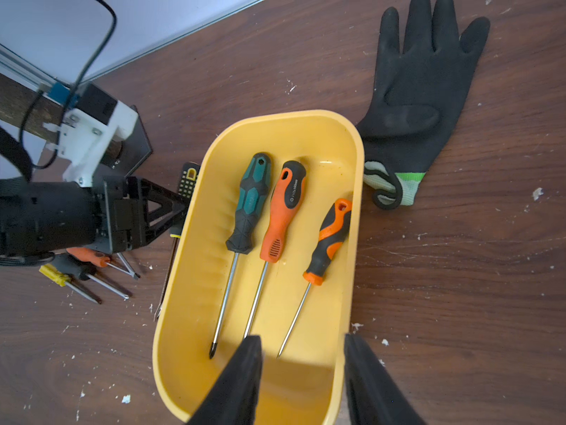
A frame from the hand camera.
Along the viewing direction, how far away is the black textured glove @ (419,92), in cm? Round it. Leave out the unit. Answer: 23
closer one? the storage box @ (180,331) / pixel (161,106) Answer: storage box @ (180,331)
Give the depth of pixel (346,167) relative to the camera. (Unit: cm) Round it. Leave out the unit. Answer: 25
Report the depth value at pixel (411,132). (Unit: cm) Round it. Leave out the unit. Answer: 22
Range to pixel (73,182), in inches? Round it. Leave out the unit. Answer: 9
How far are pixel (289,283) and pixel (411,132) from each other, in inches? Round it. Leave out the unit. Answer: 7
